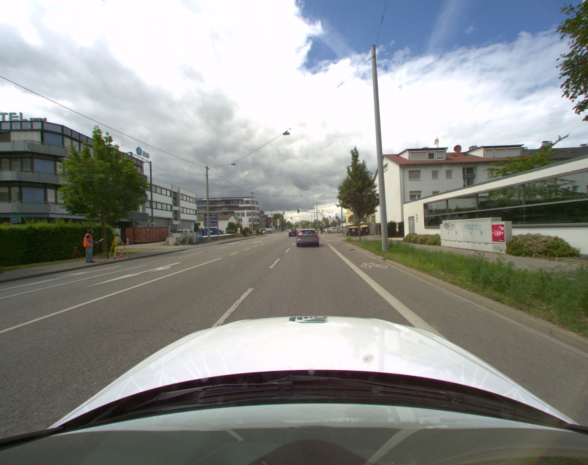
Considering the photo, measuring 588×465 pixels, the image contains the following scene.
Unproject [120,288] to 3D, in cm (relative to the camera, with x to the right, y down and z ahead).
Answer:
(-436, 139, 625)

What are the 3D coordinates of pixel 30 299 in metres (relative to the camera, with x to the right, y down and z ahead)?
(-5.94, 1.49, 5.70)

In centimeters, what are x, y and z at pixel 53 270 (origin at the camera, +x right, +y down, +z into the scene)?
(-1058, 164, 1102)

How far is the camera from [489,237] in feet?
35.5

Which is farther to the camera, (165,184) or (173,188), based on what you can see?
(173,188)

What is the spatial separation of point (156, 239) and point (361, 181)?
34521 mm

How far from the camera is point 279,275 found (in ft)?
24.4

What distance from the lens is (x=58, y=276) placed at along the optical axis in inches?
370

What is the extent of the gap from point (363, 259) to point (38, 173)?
3822 cm

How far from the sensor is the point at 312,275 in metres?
7.31

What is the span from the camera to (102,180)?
16483mm

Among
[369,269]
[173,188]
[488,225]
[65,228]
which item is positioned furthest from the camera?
[173,188]

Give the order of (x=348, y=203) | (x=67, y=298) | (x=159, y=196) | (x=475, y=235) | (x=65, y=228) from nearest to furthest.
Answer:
(x=67, y=298), (x=475, y=235), (x=65, y=228), (x=348, y=203), (x=159, y=196)

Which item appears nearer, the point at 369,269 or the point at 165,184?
the point at 369,269

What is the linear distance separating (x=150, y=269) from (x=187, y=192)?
213 ft

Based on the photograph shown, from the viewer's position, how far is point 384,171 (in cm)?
1225

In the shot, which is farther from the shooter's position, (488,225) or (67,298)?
(488,225)

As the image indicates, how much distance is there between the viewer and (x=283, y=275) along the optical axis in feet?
24.4

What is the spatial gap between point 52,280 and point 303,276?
864 centimetres

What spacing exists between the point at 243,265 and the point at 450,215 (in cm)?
1880

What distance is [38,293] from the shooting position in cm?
624

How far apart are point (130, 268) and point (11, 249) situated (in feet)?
30.2

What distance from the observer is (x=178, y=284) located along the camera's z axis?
21.6 feet
